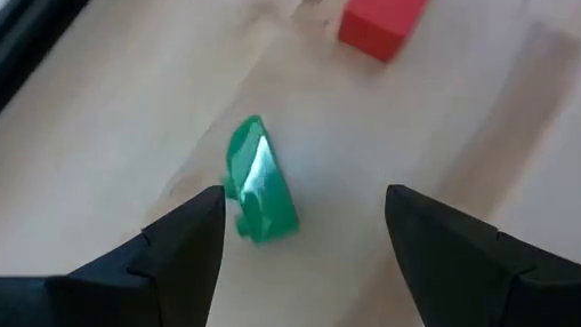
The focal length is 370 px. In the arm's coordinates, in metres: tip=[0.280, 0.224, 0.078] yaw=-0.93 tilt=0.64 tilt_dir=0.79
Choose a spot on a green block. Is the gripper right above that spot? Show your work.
Green block: pixel (258, 182)
Spot straight below the gripper: (307, 220)
Error right in the picture ≈ -0.019 m
Error up in the picture ≈ 0.012 m
Picture right, in the arm's axes = (cos(yaw), sin(yaw)) = (cos(-0.93), sin(-0.93)) = (0.598, -0.802)
Picture up, in the arm's axes = (-sin(yaw), cos(yaw)) = (0.802, 0.598)
Move = error right × picture right + error up × picture up = -0.019 × (0.598, -0.802) + 0.012 × (0.802, 0.598) = (-0.002, 0.022) m
New position = tip + move = (0.280, 0.224) + (-0.002, 0.022) = (0.278, 0.246) m
Length of the move = √((-0.002)² + 0.022²) = 0.022 m
Lined up (within 0.02 m)? 0.022 ≥ 0.02, so no
